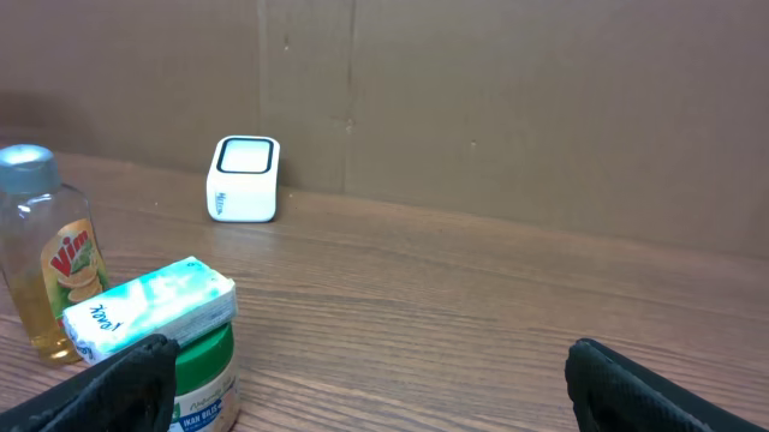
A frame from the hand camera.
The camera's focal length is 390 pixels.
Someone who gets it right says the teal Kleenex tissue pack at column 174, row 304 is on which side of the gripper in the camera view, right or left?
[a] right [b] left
b

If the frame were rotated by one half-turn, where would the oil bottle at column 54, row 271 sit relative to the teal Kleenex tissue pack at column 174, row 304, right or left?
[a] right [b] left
a

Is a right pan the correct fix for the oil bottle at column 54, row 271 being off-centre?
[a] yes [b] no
b

